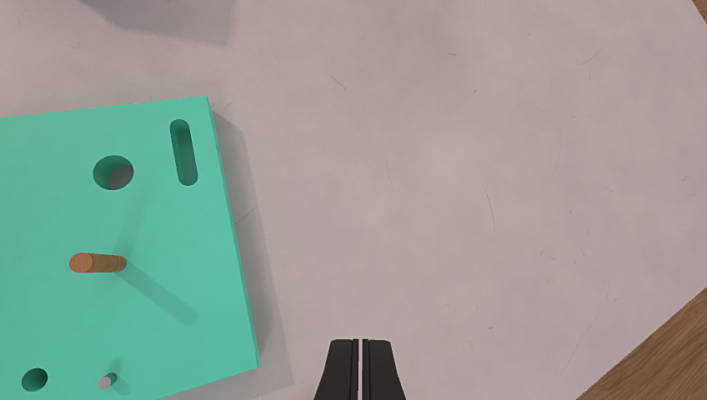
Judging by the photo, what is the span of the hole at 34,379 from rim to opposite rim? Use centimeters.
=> 1
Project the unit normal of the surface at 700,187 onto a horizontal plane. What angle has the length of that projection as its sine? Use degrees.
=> 0
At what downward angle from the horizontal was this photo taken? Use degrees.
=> 73
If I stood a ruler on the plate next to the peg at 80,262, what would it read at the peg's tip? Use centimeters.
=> 3
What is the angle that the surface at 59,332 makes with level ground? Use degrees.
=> 0
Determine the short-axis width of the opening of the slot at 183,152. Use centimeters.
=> 1
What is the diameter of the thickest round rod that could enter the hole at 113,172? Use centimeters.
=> 2
